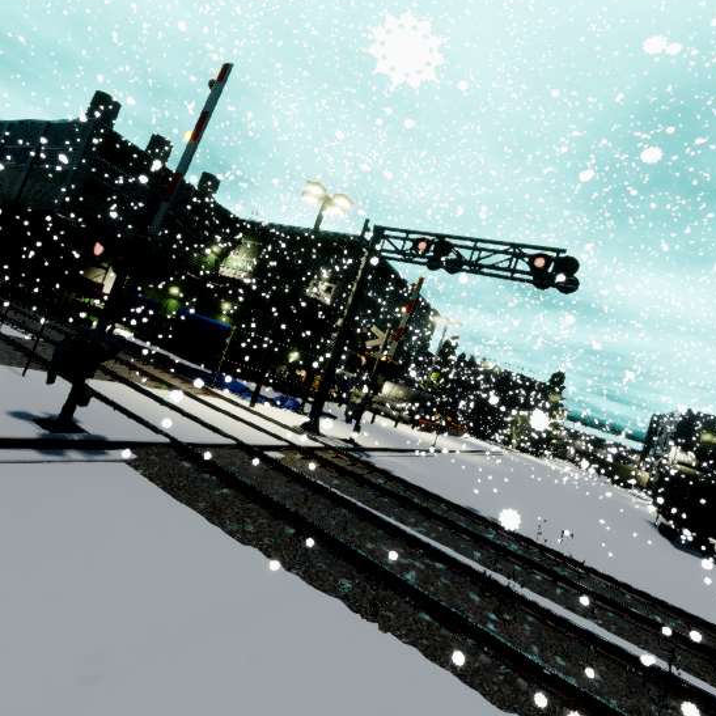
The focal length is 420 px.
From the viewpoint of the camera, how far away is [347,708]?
4.01 metres

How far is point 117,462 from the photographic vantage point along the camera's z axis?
7.82 meters

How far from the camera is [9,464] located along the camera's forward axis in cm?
635

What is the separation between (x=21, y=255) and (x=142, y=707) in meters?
40.7

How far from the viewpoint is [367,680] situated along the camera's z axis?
14.7 feet

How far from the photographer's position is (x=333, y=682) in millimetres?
4277

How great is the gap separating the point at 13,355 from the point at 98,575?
10892 mm

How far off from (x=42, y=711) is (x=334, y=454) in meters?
11.5

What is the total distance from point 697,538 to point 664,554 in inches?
299

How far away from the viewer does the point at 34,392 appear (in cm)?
942

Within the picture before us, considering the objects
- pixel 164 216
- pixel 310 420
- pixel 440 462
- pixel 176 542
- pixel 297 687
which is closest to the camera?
pixel 297 687

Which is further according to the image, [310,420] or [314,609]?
[310,420]

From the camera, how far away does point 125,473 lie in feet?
24.6

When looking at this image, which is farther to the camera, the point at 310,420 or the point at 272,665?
the point at 310,420

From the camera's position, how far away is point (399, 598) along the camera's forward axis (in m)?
6.24

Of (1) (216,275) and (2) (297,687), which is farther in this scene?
(1) (216,275)

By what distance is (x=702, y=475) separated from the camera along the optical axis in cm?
6424

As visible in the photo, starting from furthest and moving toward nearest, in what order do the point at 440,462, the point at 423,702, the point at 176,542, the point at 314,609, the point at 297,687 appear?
1. the point at 440,462
2. the point at 176,542
3. the point at 314,609
4. the point at 423,702
5. the point at 297,687

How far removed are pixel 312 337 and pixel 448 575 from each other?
2907cm

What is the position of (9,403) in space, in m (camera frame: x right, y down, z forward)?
(-6.73, 0.87, 8.11)

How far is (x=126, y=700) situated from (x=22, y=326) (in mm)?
18964

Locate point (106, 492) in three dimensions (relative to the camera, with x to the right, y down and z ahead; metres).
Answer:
(-3.87, 2.06, 6.53)

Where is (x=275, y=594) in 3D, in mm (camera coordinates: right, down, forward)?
(-1042, 2980, 5425)
